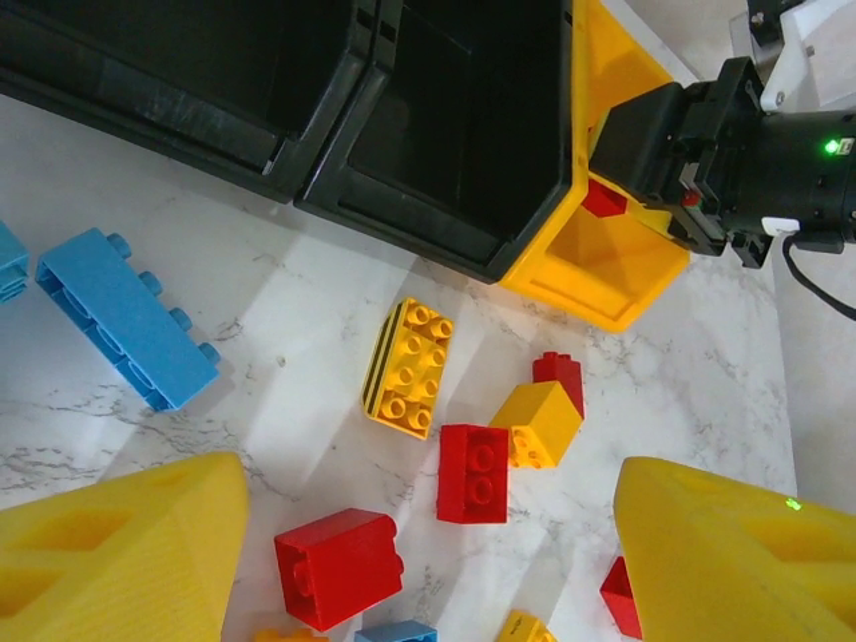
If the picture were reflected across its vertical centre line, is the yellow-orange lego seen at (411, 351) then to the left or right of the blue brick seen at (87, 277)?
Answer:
left
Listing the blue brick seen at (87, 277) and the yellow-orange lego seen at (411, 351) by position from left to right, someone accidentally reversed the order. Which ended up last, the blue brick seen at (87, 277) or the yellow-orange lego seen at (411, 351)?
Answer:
the blue brick
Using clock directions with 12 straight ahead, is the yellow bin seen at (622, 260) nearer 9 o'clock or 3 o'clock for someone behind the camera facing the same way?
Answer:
3 o'clock
